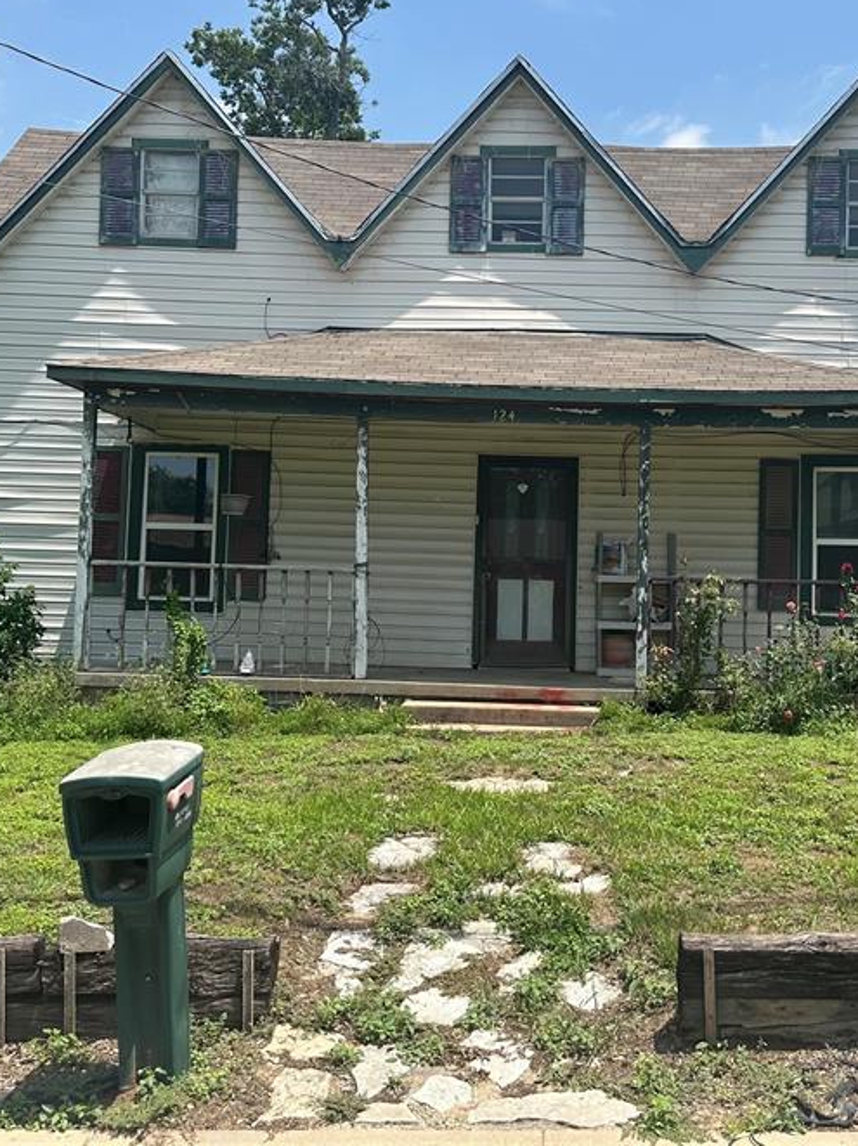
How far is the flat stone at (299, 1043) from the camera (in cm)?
416.8
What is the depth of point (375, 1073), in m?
4.020
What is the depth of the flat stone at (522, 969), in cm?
472.3
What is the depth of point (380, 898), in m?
5.426
